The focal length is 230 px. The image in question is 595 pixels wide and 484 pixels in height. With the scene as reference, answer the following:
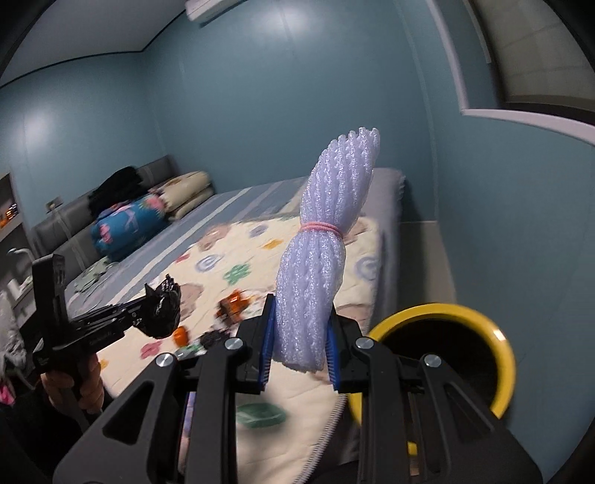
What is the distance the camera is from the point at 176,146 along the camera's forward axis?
2222mm

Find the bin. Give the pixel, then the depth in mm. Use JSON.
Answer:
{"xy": [465, 353], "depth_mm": 302}

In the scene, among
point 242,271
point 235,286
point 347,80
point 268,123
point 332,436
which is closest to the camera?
point 332,436

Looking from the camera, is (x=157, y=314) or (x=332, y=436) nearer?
(x=157, y=314)

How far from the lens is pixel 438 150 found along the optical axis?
1197 millimetres

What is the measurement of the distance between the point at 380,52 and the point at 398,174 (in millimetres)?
919

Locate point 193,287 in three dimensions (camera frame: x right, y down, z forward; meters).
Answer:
(-0.362, 0.159, 0.714)

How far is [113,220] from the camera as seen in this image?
125.2 cm

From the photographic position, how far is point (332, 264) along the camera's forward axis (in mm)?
115

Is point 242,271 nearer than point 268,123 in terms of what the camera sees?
Yes

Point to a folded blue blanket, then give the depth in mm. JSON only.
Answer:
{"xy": [126, 223], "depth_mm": 1331}

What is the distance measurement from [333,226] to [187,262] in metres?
0.913

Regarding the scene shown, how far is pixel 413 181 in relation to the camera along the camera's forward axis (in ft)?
5.040

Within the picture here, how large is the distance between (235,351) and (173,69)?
2844 mm

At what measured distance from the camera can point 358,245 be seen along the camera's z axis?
0.657m

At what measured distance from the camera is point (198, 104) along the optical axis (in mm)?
1832

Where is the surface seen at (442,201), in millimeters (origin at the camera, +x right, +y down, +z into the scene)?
(958, -266, 1298)

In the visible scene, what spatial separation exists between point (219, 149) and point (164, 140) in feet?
3.040

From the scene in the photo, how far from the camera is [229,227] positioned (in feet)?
3.479
